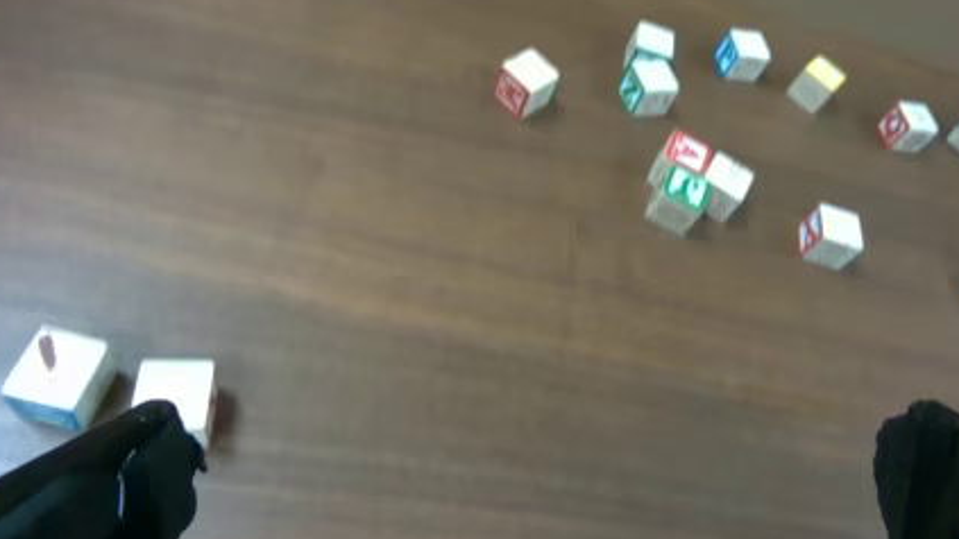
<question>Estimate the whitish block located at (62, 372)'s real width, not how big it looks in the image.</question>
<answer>~4 cm</answer>
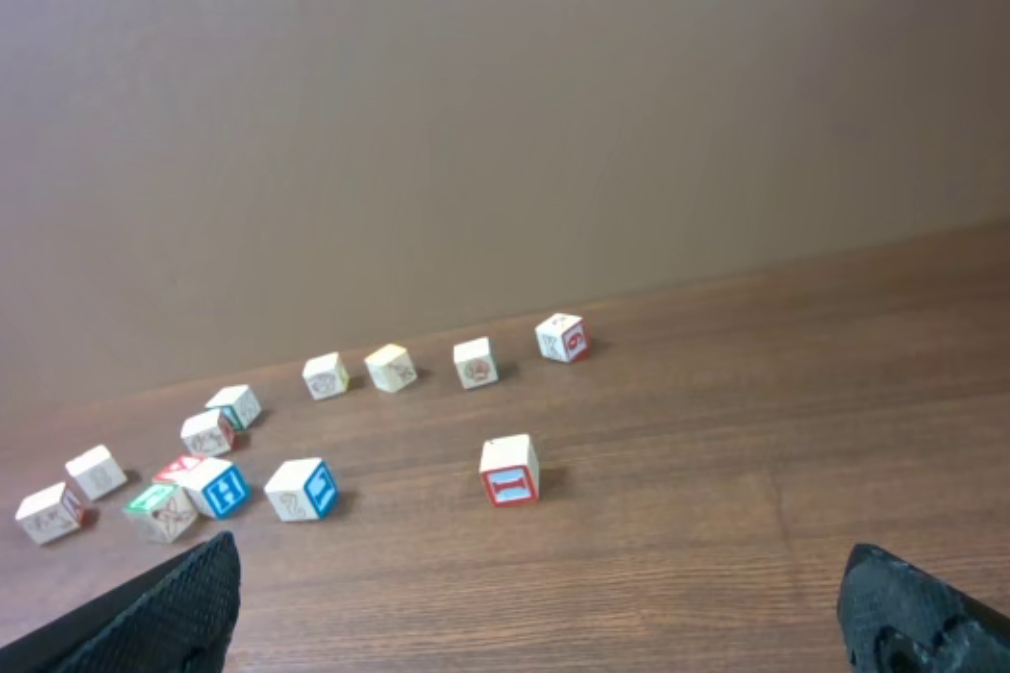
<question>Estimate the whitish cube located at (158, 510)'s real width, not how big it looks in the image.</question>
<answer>~4 cm</answer>
